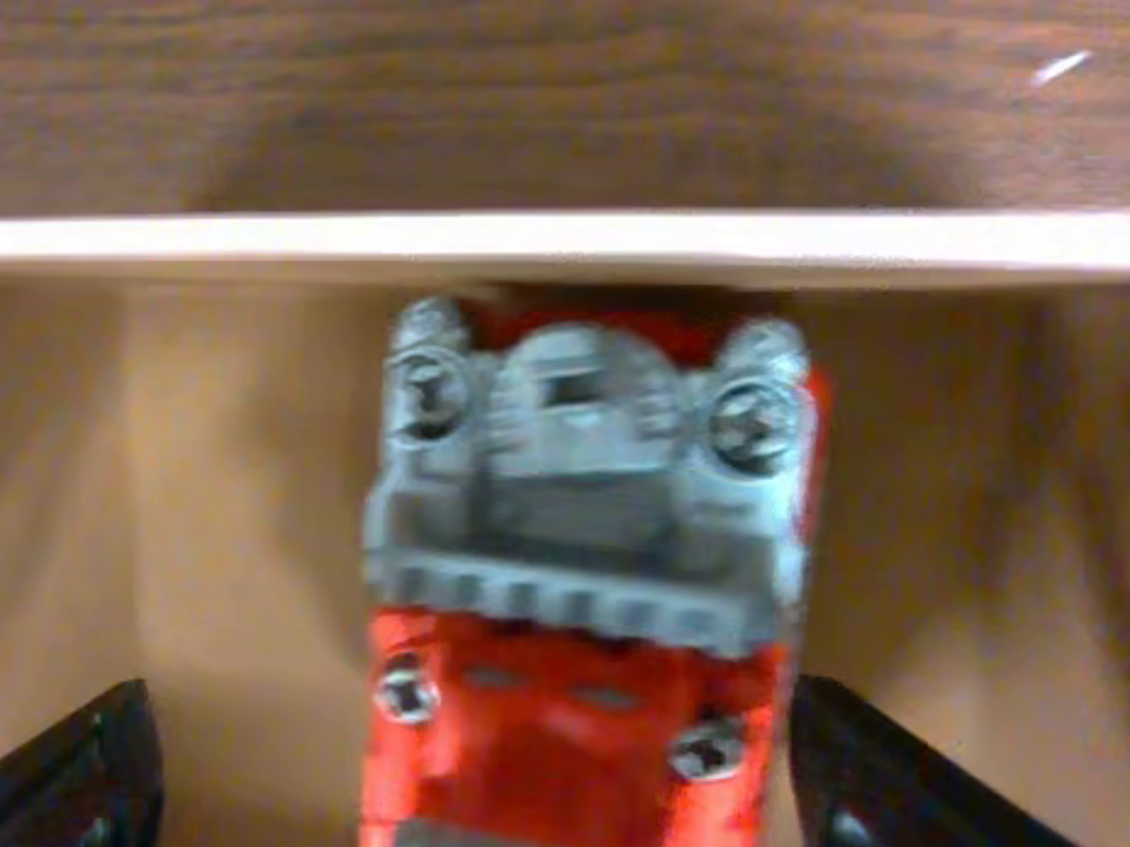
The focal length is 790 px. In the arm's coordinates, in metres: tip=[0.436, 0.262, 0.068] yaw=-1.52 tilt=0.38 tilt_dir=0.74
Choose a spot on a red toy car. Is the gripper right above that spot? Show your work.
Red toy car: at (585, 607)
Going straight down, the gripper lands at: (477, 676)
Gap right in the picture: about 0.015 m
Gap up in the picture: about 0.011 m
Picture right, in the arm's axes = (cos(yaw), sin(yaw)) = (cos(-1.52), sin(-1.52)) = (0.051, -0.999)
Picture up, in the arm's axes = (-sin(yaw), cos(yaw)) = (0.999, 0.051)
Move = gap right * picture right + gap up * picture up = 0.015 * (0.051, -0.999) + 0.011 * (0.999, 0.051) = (0.012, -0.014) m
New position = tip + move = (0.436, 0.262) + (0.012, -0.014) = (0.448, 0.248) m
Distance to move = sqrt(0.012^2 + (-0.014)^2) = 0.018 m
Lined up (within 0.02 m)? 0.018 < 0.02, so yes
